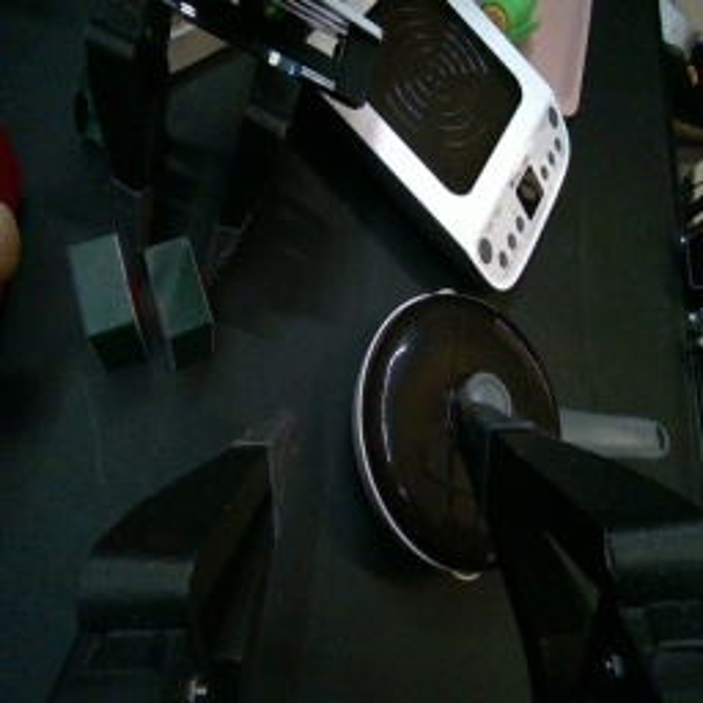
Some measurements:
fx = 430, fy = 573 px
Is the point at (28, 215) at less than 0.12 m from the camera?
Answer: no
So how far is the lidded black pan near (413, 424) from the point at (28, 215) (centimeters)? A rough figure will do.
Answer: 21
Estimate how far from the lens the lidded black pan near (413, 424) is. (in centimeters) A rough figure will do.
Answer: 21
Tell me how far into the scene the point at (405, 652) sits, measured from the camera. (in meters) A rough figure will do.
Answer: 0.22
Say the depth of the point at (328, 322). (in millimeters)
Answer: 248
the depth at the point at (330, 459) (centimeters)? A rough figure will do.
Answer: 23
